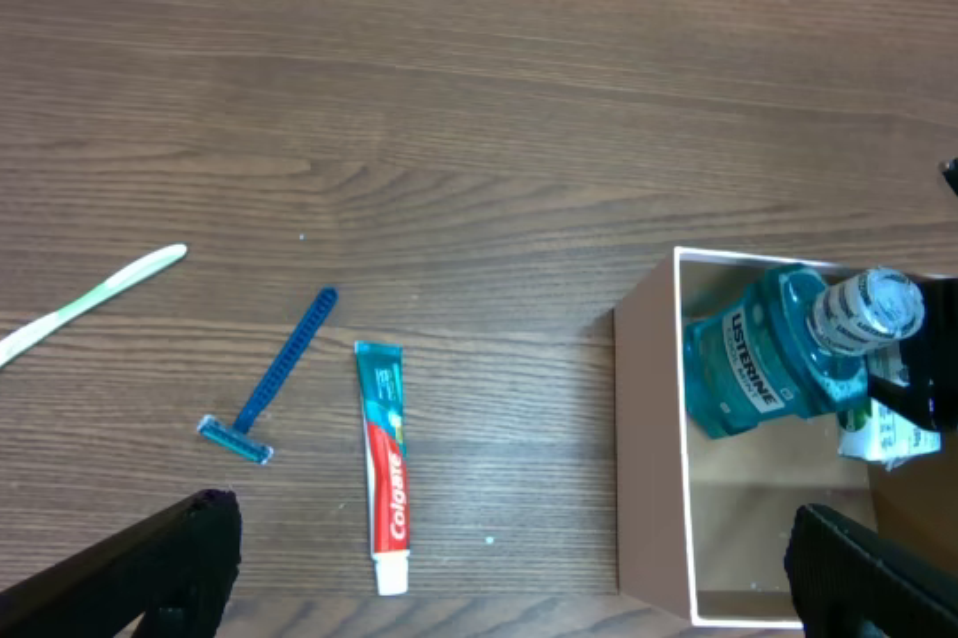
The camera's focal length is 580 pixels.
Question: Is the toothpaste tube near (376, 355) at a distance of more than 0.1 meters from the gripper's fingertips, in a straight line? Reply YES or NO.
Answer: YES

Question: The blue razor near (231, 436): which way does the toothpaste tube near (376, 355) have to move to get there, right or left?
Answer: left

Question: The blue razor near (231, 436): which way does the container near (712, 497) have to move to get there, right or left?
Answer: left

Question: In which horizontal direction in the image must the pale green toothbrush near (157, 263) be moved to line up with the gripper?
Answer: right

